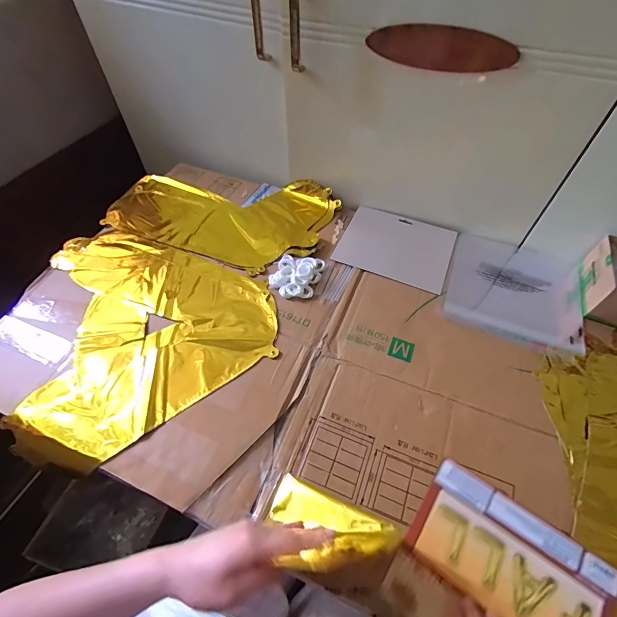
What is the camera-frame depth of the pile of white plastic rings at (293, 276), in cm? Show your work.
Edges: (268, 276), (321, 276)
True span parallel to the image plane ~ 8.7 cm
Span in pixels = 321 - 268 = 53 px
Focal length ~ 350 px
Depth = focal length * true span / span in pixels = 350 * 8.7 / 53 = 57.5 cm
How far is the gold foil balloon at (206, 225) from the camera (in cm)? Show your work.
Edges: (102, 221), (321, 228)
True span parallel to the image plane ~ 42.1 cm
Span in pixels = sqrt((321 - 102)**2 + (228 - 221)**2) = 219 px
Depth = focal length * true span / span in pixels = 350 * 42.1 / 219 = 67.3 cm
